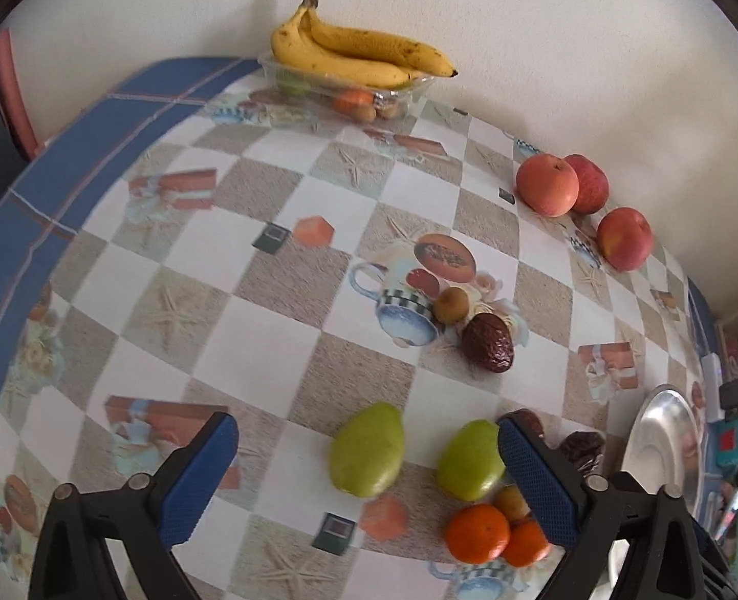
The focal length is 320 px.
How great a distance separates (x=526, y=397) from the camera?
7.95 inches

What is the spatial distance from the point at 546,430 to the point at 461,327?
0.10 metres

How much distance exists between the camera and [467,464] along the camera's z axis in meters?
0.14

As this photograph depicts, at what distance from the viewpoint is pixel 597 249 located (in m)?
0.30

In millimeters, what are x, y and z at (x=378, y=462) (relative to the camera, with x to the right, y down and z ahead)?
(5, 77, 136)

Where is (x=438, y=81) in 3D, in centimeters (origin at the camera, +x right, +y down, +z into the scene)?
(9.5, -30.0, 34.6)

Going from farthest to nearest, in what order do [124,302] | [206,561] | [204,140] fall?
[204,140] > [124,302] > [206,561]

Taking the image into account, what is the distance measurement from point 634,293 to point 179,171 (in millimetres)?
507

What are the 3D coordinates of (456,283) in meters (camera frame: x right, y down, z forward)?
(0.066, -0.013, 0.230)

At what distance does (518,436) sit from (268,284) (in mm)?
171

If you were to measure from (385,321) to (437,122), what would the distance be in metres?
0.29

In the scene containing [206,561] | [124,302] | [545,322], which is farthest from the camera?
[545,322]

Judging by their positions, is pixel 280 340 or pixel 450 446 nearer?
pixel 450 446

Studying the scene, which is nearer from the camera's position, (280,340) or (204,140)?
(280,340)

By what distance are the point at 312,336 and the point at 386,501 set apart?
0.11 meters

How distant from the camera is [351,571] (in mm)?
129

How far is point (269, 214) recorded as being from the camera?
0.734 feet

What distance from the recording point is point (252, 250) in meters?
0.21

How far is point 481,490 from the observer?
14.1 centimetres

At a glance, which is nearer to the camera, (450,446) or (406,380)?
(450,446)

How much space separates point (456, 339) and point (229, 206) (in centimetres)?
19.7

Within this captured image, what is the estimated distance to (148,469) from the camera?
131 mm

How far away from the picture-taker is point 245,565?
0.393 ft
